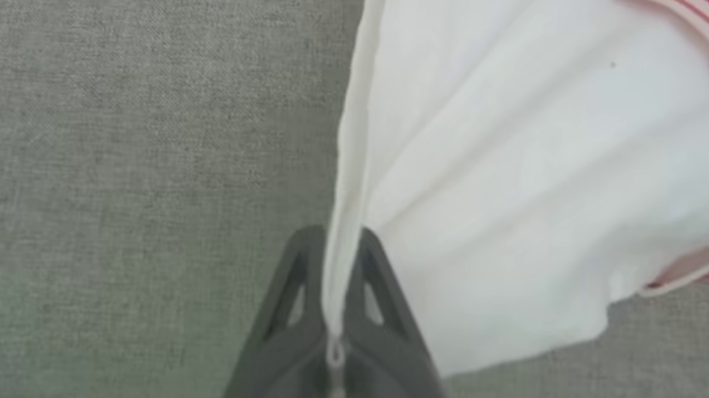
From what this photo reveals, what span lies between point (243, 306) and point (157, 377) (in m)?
0.027

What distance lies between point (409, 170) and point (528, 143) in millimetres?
29

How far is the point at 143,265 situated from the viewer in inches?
6.43

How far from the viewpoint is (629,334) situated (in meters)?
0.171

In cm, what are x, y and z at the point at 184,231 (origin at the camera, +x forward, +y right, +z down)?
(16.6, -4.6, 0.9)

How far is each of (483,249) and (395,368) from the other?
0.189 feet

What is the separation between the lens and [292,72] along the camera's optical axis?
0.185 m

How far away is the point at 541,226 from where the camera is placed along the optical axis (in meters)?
0.129

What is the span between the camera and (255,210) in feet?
0.555

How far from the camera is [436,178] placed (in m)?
0.128

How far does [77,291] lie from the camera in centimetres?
16.1

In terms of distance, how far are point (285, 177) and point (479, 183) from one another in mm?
63

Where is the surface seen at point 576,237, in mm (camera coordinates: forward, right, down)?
(131, 47, 8)

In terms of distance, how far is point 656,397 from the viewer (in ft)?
0.551

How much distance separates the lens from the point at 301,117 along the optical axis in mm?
180

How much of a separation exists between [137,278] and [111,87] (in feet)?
0.192

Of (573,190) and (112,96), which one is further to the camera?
(112,96)

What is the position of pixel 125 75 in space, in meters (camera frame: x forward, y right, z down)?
(0.181, -0.069, -0.037)

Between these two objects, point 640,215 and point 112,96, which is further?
point 112,96

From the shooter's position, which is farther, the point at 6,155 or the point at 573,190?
the point at 6,155

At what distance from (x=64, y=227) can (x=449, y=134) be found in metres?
0.106
